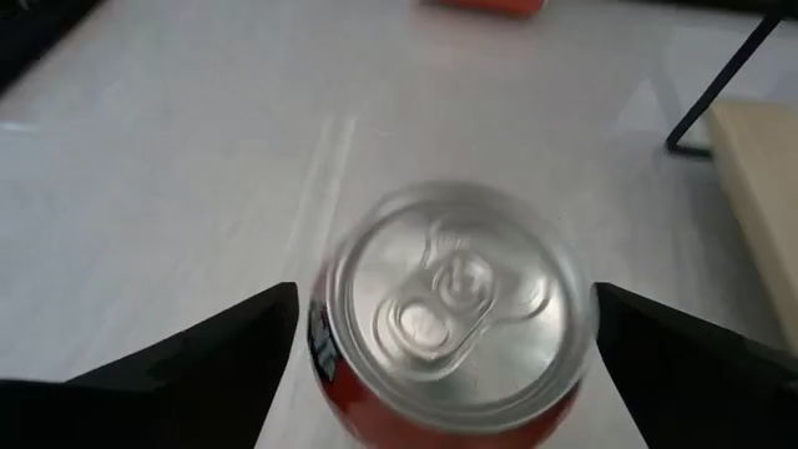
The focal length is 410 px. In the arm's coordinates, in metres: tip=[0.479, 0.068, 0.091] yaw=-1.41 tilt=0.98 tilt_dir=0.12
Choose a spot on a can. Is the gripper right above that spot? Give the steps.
Can: at (453, 322)
Spot straight below the gripper: (439, 298)
Offset right in the picture ≈ -0.001 m
Offset up in the picture ≈ -0.016 m
Picture right, in the arm's axes = (cos(yaw), sin(yaw)) = (cos(-1.41), sin(-1.41)) = (0.160, -0.987)
Picture up, in the arm's axes = (-sin(yaw), cos(yaw)) = (0.987, 0.160)
Move = offset right · picture right + offset up · picture up = -0.001 · (0.160, -0.987) + (-0.016) · (0.987, 0.160) = (-0.016, -0.002) m
Target = tip + move = (0.479, 0.068) + (-0.016, -0.002) = (0.463, 0.066) m
Length of the move = √((-0.016)² + (-0.002)²) = 0.016 m
Lined up (within 0.02 m)? 0.016 < 0.02, so yes
